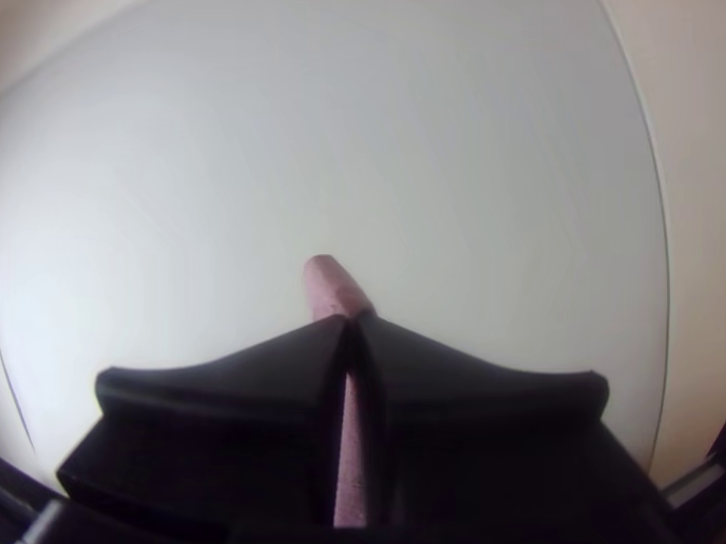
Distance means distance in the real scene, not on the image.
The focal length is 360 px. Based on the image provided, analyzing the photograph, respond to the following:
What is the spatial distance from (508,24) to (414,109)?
0.27 metres

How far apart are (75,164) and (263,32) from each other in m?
0.54

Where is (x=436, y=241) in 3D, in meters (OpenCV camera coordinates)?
(0.120, -0.048, 0.583)

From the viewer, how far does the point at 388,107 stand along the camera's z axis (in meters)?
0.56

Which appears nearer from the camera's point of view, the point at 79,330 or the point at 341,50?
the point at 341,50

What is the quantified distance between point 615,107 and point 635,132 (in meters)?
0.07

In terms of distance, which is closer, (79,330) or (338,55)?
(338,55)

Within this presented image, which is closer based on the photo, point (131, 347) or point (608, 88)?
point (608, 88)

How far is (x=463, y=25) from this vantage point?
0.54 meters

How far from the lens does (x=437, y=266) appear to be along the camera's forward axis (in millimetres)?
587

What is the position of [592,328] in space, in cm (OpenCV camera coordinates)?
(43.6, 12.1, 58.9)

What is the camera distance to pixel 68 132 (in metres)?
0.61

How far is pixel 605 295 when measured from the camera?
0.58 metres

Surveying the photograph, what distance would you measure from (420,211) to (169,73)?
57.6 cm

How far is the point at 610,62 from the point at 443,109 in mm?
403

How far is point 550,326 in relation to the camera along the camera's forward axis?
591 mm

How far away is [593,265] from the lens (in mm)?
575

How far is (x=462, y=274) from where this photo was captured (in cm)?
58.7

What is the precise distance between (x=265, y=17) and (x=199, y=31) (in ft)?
0.49

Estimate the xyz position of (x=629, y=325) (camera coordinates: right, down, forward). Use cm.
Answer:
(53.8, 12.7, 58.6)

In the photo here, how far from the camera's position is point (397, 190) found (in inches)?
22.76
